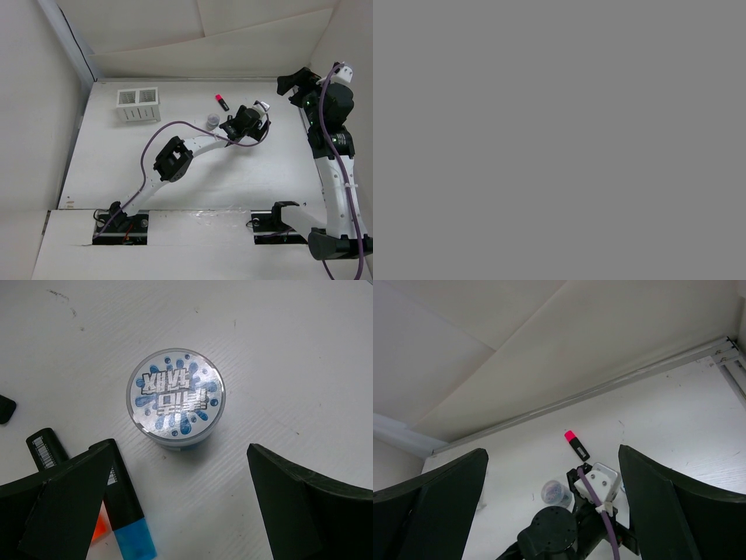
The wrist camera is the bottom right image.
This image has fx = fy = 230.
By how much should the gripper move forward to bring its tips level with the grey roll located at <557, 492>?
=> 13.8 cm along the approach axis.
